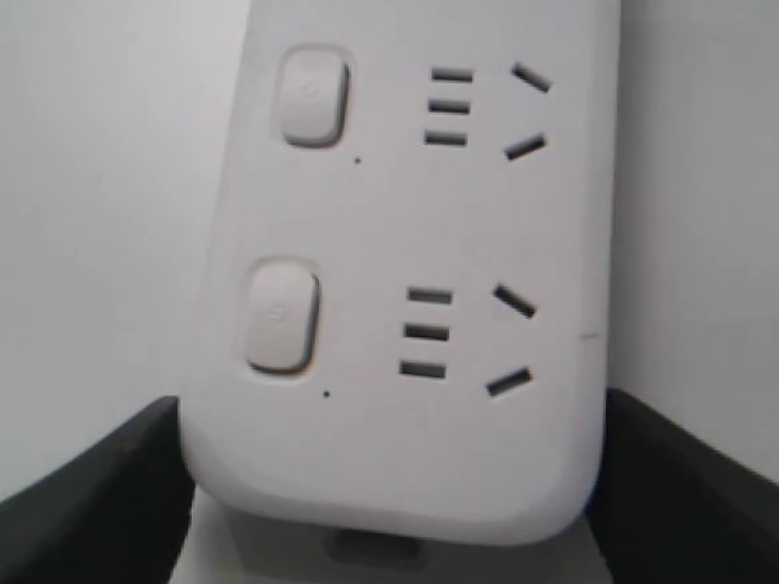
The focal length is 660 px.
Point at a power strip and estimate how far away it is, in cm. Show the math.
Pixel: (398, 365)
Edge pixels: (211, 258), (607, 274)
Apparent span = sqrt((607 - 211)**2 + (274 - 258)**2) = 396 px
Real span ~ 6.9 cm
Distance from the camera = focal length * real span / apparent span = 660 * 6.9 / 396 = 11.5 cm
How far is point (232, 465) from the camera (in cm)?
10.7
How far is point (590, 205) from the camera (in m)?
0.114
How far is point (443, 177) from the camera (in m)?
0.116
